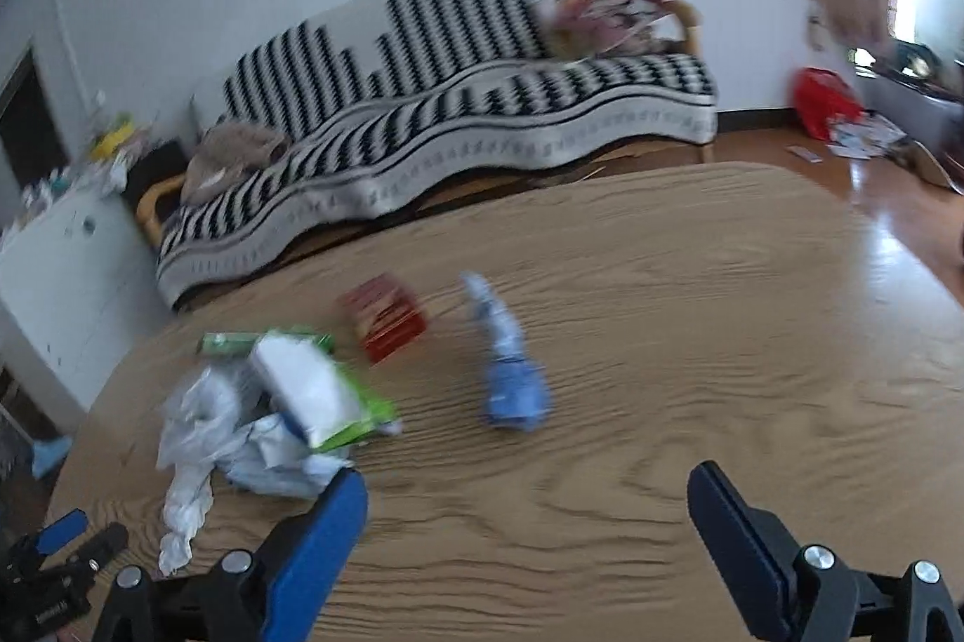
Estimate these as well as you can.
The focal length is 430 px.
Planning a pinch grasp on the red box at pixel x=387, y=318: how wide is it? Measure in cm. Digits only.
6.0
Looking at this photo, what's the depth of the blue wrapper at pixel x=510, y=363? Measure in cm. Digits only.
26.6
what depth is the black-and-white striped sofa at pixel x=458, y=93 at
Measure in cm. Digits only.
96.3
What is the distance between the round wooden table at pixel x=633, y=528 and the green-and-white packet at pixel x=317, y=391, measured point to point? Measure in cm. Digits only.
21.5
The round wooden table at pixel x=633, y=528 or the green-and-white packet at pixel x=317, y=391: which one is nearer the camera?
round wooden table
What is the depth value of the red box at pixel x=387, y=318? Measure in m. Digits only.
0.344
